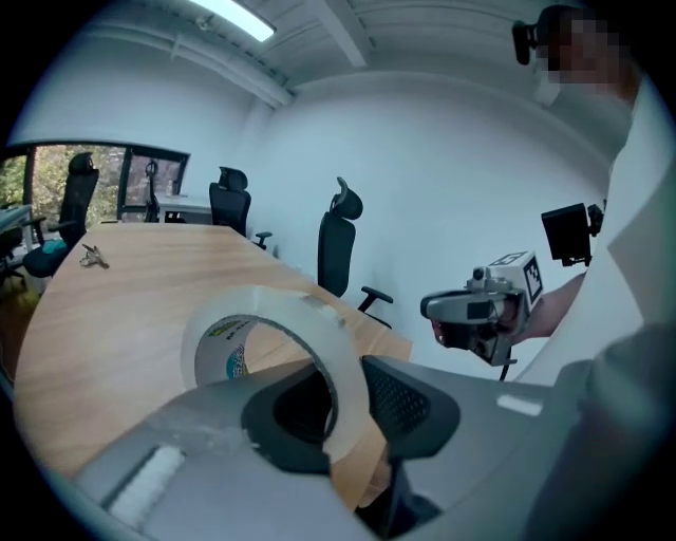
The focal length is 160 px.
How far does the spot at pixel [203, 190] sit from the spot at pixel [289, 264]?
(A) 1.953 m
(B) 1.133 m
A
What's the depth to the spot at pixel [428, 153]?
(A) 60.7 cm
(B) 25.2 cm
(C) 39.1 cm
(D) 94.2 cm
D
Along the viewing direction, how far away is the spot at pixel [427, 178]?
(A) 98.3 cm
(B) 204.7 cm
A
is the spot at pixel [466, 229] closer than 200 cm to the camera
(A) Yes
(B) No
A
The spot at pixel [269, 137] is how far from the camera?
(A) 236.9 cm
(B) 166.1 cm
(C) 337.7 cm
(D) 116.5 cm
B
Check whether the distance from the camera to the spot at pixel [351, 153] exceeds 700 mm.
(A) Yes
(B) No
A
